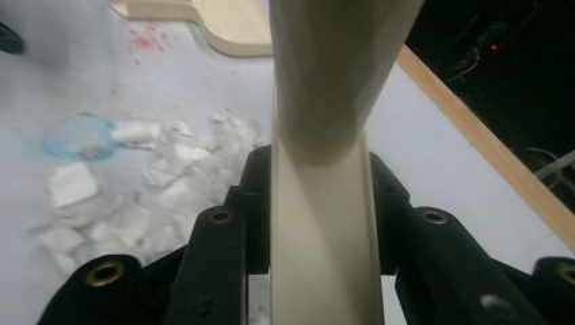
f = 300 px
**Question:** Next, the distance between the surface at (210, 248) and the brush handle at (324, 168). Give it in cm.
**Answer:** Approx. 4.0 centimetres.

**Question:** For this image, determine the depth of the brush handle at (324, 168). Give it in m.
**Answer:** Approx. 0.086 metres.

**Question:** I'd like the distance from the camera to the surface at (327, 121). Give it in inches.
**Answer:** Approx. 3.0 inches.

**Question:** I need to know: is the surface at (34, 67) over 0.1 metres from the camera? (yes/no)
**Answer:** Yes.

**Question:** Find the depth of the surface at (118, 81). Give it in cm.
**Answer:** Approx. 25.9 centimetres.

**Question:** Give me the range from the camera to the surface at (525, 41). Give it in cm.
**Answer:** Approx. 145.2 centimetres.

